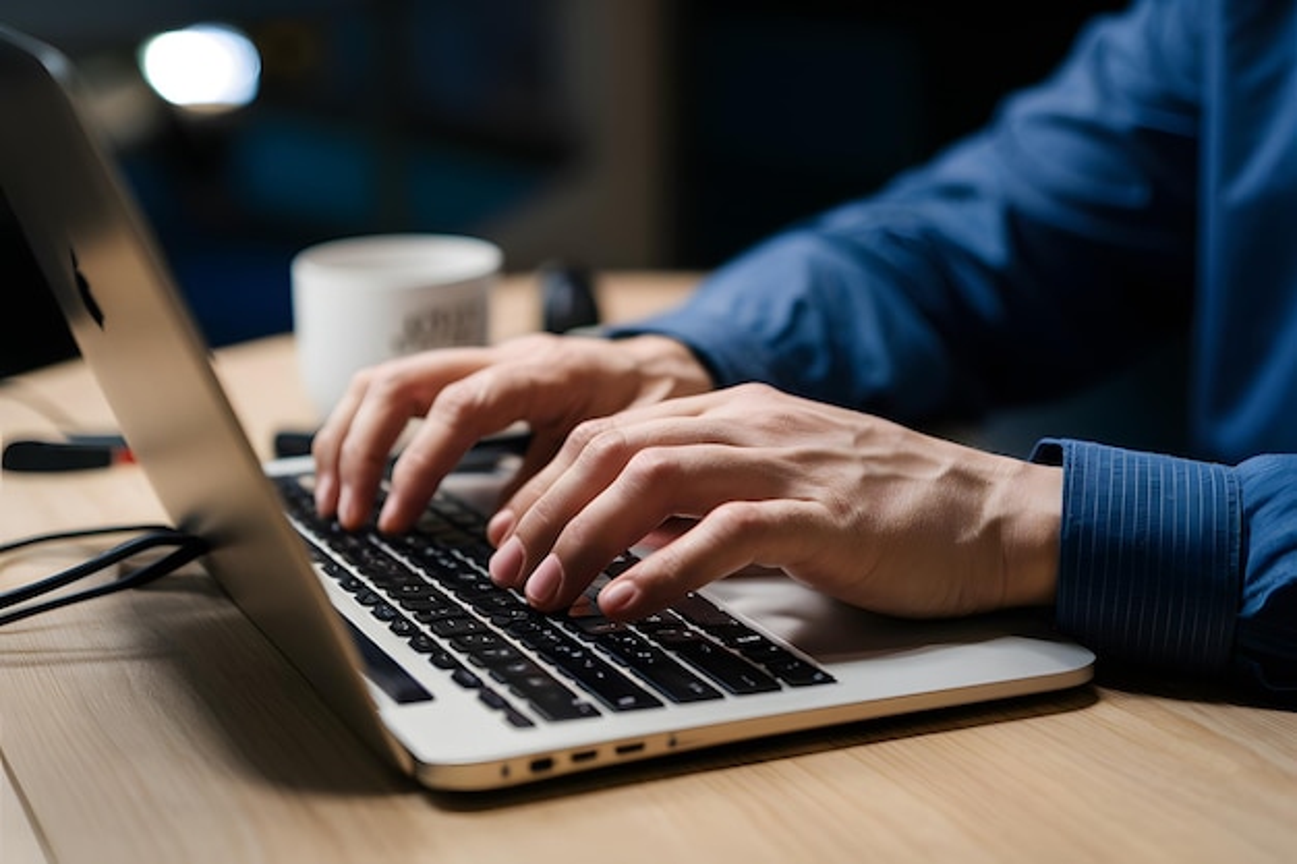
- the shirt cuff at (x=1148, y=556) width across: 65 millimeters
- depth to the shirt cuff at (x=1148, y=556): 793 millimeters
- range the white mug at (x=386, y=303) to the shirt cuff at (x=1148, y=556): 379 millimeters
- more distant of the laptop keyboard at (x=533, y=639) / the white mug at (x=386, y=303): the white mug
